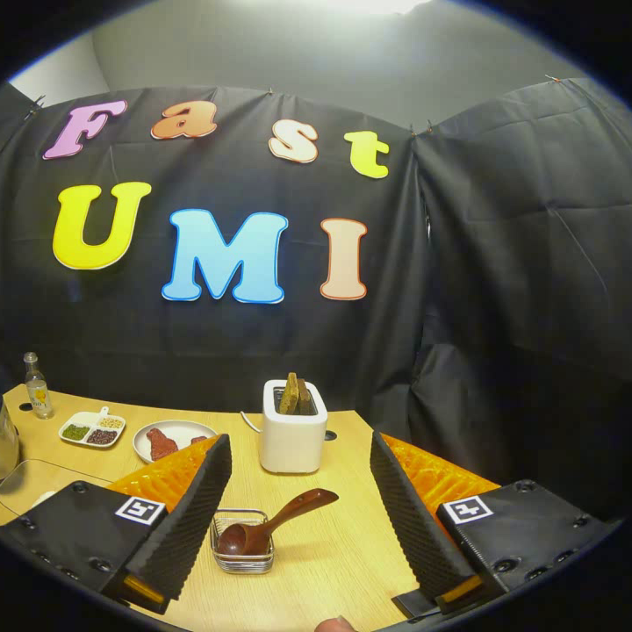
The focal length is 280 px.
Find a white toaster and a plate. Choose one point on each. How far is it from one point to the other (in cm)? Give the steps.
White toaster: at (292, 430), depth ≈ 46.3 cm
Plate: at (179, 434), depth ≈ 57.4 cm
Offset across the image ≈ 28.8 cm
Depth offset = 57.4 − 46.3 = 11.1 cm
Total distance = √(offset across the image² + depth offset²) = √(28.8² + 11.1²) = 30.9 cm
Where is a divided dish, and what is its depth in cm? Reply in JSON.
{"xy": [93, 428], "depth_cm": 49.1}
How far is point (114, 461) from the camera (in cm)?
41.5
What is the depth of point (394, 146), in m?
0.943
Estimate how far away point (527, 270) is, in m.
0.562
